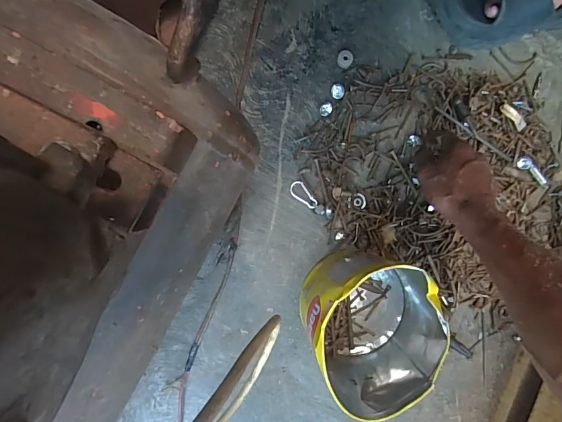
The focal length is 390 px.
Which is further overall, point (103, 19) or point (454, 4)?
point (454, 4)

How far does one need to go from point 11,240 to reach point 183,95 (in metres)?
0.184

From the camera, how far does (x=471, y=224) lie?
0.369m

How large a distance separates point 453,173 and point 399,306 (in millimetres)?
228

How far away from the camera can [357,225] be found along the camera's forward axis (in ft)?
1.757

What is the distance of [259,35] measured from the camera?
51.8cm

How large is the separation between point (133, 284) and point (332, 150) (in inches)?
13.63

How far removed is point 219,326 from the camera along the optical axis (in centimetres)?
52.7

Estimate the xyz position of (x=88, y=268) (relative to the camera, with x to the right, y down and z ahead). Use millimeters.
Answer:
(-44, 13, 93)

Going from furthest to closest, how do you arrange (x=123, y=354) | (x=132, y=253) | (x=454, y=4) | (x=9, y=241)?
(x=454, y=4)
(x=123, y=354)
(x=132, y=253)
(x=9, y=241)

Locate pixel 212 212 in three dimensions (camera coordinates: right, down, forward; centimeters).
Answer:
(-4.9, 0.1, 28.8)

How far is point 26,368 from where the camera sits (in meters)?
0.083

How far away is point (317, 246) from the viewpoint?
0.539 metres

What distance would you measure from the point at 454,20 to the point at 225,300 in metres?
0.483

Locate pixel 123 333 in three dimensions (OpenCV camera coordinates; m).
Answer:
(-0.103, 0.081, 0.268)

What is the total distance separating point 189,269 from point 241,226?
0.764 ft

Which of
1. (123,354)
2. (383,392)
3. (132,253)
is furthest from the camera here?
(383,392)

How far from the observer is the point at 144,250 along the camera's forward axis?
25.1cm

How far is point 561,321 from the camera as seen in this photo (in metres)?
0.256

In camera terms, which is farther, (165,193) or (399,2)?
(399,2)

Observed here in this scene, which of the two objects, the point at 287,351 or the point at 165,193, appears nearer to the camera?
the point at 165,193

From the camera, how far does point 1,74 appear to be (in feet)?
0.642

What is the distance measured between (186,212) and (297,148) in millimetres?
293
